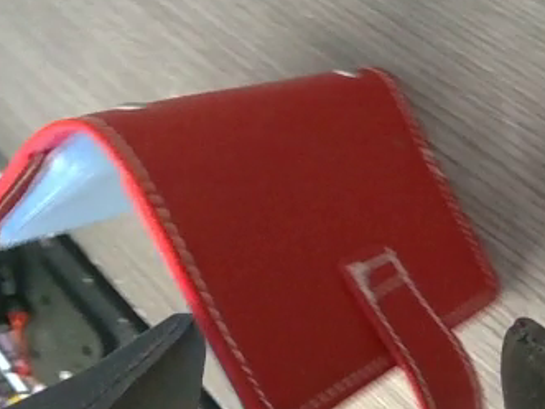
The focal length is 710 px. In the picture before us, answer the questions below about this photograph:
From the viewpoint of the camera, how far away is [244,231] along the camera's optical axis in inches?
5.77

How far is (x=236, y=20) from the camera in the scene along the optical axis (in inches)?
10.29

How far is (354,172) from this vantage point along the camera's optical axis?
17.6 cm

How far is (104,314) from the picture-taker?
35.7 centimetres

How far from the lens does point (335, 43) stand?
230mm

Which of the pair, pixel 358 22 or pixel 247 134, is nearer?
pixel 247 134

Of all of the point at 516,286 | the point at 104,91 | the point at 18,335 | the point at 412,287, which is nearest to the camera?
the point at 412,287

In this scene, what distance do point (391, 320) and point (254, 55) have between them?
138 millimetres

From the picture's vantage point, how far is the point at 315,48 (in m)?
0.237

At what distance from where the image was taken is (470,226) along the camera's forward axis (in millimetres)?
204

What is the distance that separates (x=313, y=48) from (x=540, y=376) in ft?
0.494

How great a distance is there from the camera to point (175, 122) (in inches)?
6.04

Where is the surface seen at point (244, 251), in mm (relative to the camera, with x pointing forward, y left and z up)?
(144, 5, -9)

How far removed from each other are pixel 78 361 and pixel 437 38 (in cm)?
25.7

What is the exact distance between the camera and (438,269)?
0.587ft

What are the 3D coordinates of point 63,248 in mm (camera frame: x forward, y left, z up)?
(374, 104, -23)

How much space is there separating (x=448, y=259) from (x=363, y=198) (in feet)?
0.104

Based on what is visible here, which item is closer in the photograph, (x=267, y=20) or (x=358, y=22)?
(x=358, y=22)

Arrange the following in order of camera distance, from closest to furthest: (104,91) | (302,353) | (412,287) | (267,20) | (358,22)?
(302,353) < (412,287) < (358,22) < (267,20) < (104,91)

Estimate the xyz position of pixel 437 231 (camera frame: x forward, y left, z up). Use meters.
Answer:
(0.187, -0.044, -0.007)

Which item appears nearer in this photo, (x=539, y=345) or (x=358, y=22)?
(x=539, y=345)

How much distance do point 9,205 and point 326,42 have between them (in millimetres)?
108

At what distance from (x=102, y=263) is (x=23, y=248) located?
6.3 cm
